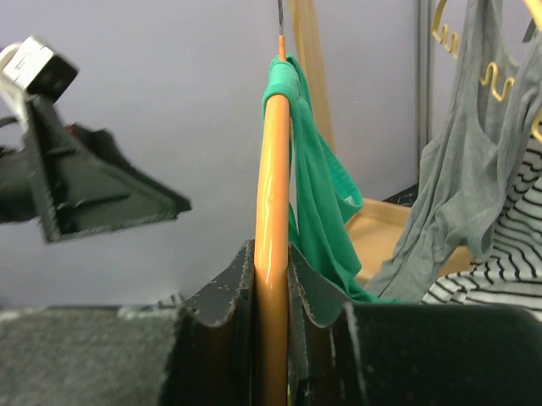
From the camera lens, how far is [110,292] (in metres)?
0.69

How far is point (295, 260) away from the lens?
11.6 centimetres

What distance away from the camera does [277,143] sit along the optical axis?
13.8 centimetres

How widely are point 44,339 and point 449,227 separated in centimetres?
53.1

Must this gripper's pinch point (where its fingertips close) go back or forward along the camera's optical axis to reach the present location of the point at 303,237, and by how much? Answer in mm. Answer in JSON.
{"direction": "forward", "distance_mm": 43}

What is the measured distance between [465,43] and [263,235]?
451 mm

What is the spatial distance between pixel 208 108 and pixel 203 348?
0.63 metres

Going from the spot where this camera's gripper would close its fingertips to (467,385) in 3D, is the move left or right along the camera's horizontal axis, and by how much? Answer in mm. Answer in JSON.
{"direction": "right", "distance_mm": 18}

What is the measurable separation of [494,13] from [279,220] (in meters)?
0.42

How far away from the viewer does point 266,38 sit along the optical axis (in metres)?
0.62

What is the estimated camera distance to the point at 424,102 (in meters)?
0.82

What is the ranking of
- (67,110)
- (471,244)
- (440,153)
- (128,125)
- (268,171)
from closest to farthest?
(268,171)
(471,244)
(440,153)
(67,110)
(128,125)

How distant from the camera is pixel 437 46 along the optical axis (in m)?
0.74

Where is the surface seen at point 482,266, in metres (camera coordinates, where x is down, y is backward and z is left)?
(0.089, -0.494, -0.313)

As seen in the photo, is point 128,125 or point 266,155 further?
point 128,125

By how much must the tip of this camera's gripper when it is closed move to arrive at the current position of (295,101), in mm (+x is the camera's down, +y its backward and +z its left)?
(-72, -19, -13)

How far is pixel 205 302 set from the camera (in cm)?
8.2

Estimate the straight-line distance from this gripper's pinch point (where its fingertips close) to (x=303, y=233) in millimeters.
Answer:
47

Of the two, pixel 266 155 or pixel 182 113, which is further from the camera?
pixel 182 113

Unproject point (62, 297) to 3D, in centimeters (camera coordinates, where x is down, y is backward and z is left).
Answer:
(18.0, -65.2, 42.2)

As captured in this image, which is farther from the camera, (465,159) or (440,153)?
(440,153)

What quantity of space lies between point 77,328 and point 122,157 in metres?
0.34

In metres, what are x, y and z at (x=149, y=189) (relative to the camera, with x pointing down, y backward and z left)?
(-0.013, -0.250, 0.094)

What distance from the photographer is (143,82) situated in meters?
0.56

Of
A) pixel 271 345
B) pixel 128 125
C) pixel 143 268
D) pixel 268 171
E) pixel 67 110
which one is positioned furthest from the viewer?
pixel 143 268

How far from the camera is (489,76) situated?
39.5cm

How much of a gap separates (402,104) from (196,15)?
527 mm
